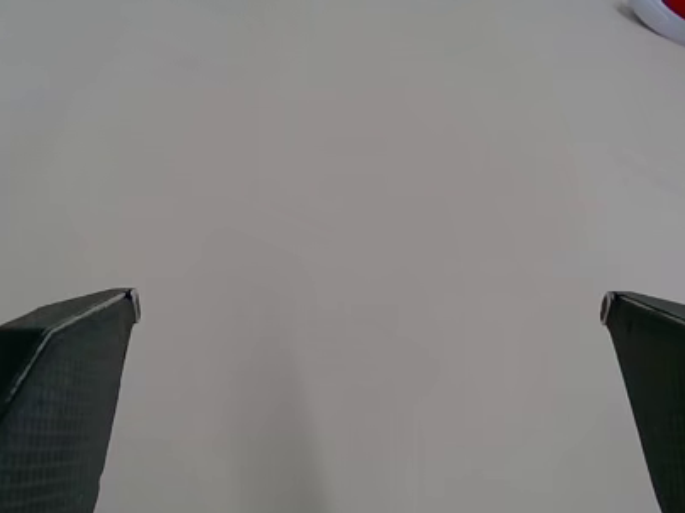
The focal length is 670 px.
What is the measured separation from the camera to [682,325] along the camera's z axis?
80 mm

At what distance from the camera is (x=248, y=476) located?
0.549ft

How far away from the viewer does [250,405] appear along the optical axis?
0.184m

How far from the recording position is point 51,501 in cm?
6.9

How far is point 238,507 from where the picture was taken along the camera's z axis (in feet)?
0.525

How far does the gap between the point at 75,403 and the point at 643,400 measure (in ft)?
0.240

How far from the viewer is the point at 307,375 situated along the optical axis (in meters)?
0.197

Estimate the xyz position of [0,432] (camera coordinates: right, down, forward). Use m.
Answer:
(-0.032, 0.016, 0.060)

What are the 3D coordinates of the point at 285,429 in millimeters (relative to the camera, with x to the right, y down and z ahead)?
(-15, 47, 181)

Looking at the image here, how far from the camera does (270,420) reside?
0.596ft

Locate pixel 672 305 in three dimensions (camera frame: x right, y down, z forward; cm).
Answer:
(4.5, 0.7, 9.0)

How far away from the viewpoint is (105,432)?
8.8 centimetres

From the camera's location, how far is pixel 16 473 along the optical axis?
6.2 cm

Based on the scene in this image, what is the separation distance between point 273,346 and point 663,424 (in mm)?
134
